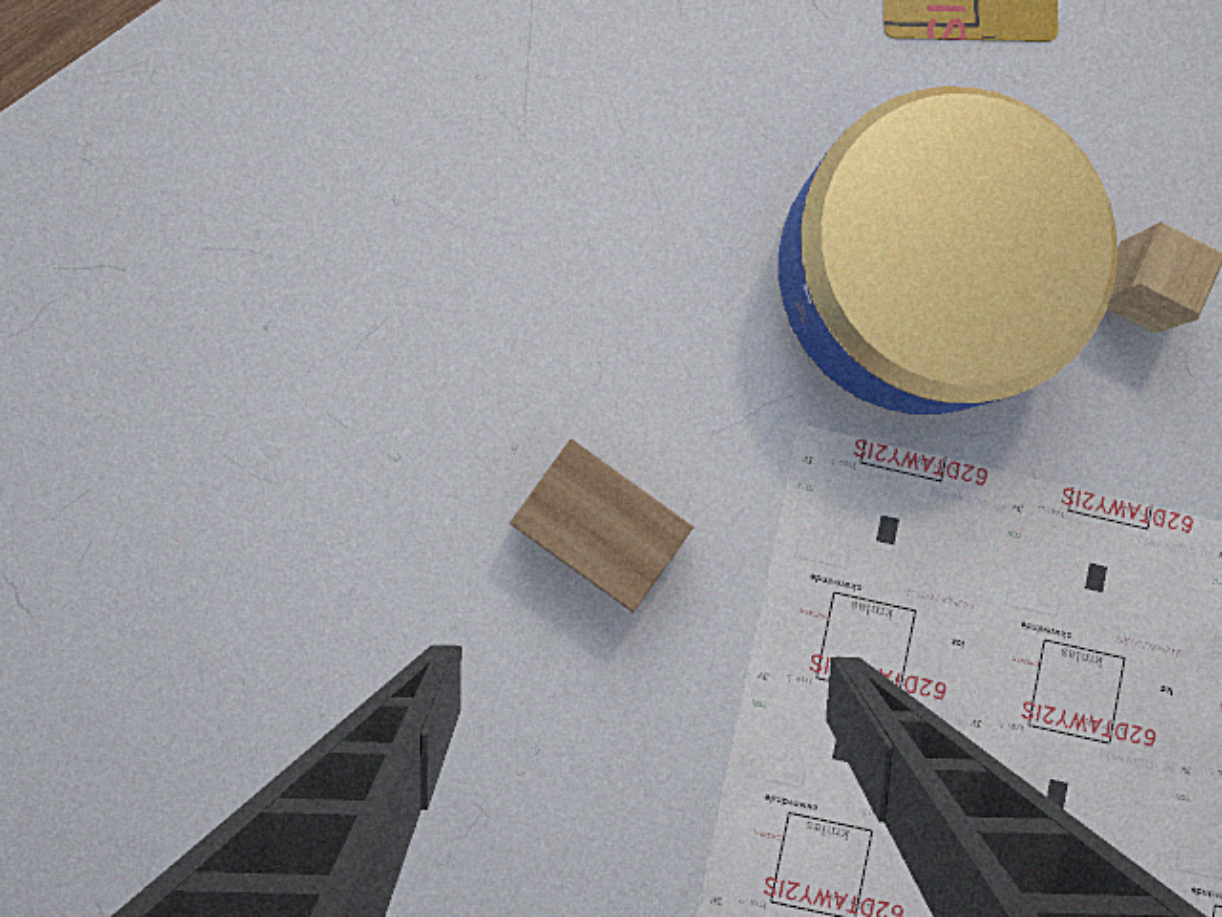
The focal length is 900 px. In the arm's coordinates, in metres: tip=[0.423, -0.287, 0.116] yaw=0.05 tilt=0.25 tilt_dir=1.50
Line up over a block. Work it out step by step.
Block: pixel (602, 526)
Going straight down, the gripper lands at: (614, 619)
Error right in the picture ≈ -0.005 m
Error up in the picture ≈ 0.026 m
Picture right, in the arm's axes = (cos(yaw), sin(yaw)) = (cos(0.05), sin(0.05)) = (0.999, 0.050)
Picture up, in the arm's axes = (-sin(yaw), cos(yaw)) = (-0.050, 0.999)
Move = error right × picture right + error up × picture up = -0.005 × (0.999, 0.050) + 0.026 × (-0.050, 0.999) = (-0.006, 0.026) m
Target = tip + move = (0.423, -0.287) + (-0.006, 0.026) = (0.417, -0.261) m
Length of the move = √((-0.006)² + 0.026²) = 0.027 m
Lined up already (within 0.02 m)? 0.027 ≥ 0.02, so no
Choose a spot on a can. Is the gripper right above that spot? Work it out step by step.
Can: pixel (948, 253)
Going straight down, the gripper lands at: (614, 619)
Error right in the picture ≈ 0.082 m
Error up in the picture ≈ 0.099 m
Picture right, in the arm's axes = (cos(yaw), sin(yaw)) = (cos(0.05), sin(0.05)) = (0.999, 0.050)
Picture up, in the arm's axes = (-sin(yaw), cos(yaw)) = (-0.050, 0.999)
Move = error right × picture right + error up × picture up = 0.082 × (0.999, 0.050) + 0.099 × (-0.050, 0.999) = (0.077, 0.103) m
Target = tip + move = (0.423, -0.287) + (0.077, 0.103) = (0.500, -0.184) m
Length of the move = √(0.077² + 0.103²) = 0.129 m
Lined up (within 0.02 m)? 0.129 ≥ 0.02, so no
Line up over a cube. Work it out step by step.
Cube: pixel (1163, 277)
Going straight down, the gripper lands at: (614, 619)
Error right in the picture ≈ 0.149 m
Error up in the picture ≈ 0.100 m
Picture right, in the arm's axes = (cos(yaw), sin(yaw)) = (cos(0.05), sin(0.05)) = (0.999, 0.050)
Picture up, in the arm's axes = (-sin(yaw), cos(yaw)) = (-0.050, 0.999)
Move = error right × picture right + error up × picture up = 0.149 × (0.999, 0.050) + 0.100 × (-0.050, 0.999) = (0.144, 0.107) m
Target = tip + move = (0.423, -0.287) + (0.144, 0.107) = (0.567, -0.180) m
Length of the move = √(0.144² + 0.107²) = 0.179 m
Lined up already (within 0.02 m)? 0.179 ≥ 0.02, so no
